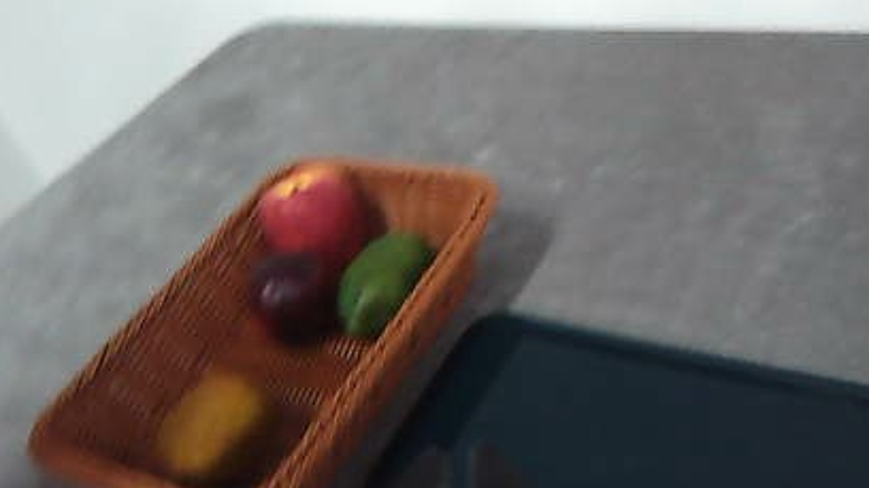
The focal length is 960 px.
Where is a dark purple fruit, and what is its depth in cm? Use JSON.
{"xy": [294, 297], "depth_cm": 60.0}
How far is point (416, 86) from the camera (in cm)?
87.9
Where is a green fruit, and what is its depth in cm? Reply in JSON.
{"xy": [382, 280], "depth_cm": 58.6}
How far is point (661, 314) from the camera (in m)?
0.584
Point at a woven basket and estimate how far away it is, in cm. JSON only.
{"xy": [410, 320], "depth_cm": 55.0}
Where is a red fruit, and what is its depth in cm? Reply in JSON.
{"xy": [312, 209], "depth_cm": 63.8}
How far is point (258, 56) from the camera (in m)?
1.017
